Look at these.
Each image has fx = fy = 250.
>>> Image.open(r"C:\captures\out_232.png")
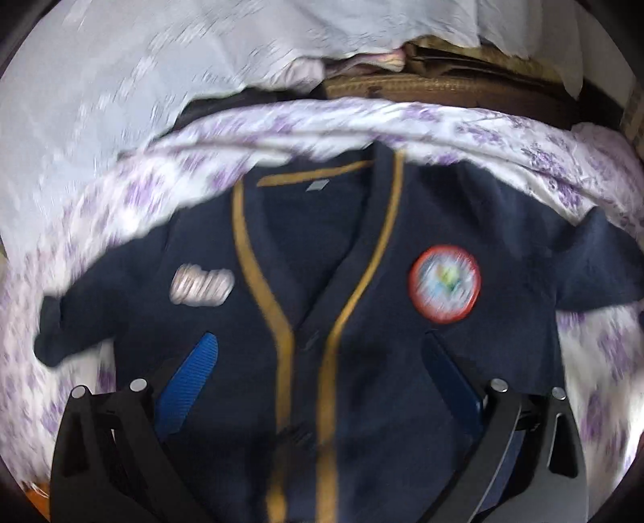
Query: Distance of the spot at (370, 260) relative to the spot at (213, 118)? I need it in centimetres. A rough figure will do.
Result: 34 centimeters
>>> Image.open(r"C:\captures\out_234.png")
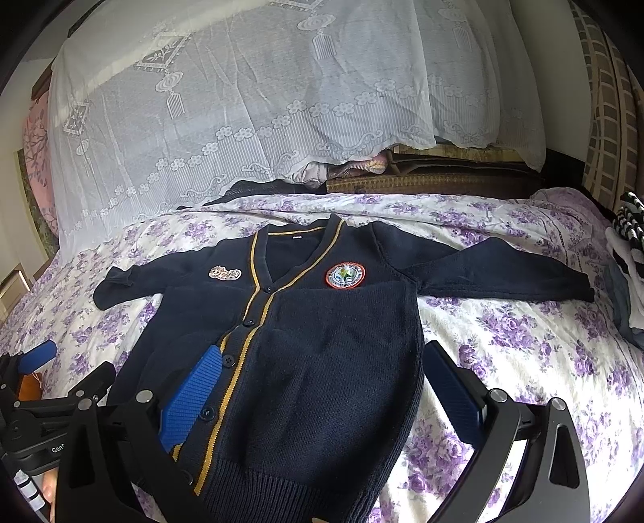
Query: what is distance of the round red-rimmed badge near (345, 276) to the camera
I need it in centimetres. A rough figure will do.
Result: 31 centimeters
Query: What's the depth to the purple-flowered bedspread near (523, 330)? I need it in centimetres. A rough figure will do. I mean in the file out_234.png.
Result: 20 centimeters
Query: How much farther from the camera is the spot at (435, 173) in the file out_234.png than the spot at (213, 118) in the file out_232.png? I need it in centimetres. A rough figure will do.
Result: 26 centimeters
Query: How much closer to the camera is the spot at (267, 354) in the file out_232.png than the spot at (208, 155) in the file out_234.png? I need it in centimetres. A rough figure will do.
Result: 47 centimeters
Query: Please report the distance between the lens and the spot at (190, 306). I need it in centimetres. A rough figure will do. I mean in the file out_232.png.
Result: 17 centimeters
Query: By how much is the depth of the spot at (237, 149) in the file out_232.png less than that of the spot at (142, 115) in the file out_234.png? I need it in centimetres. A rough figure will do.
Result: 22 centimeters
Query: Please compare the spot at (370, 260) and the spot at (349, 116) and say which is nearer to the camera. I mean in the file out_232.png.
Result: the spot at (370, 260)
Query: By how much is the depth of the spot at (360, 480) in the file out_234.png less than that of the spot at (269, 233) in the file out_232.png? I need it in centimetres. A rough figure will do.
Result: 8 centimeters
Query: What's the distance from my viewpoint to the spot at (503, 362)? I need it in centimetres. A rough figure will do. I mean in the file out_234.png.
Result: 17 centimeters
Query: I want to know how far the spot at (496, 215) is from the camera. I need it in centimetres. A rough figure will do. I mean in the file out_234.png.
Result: 35 centimeters
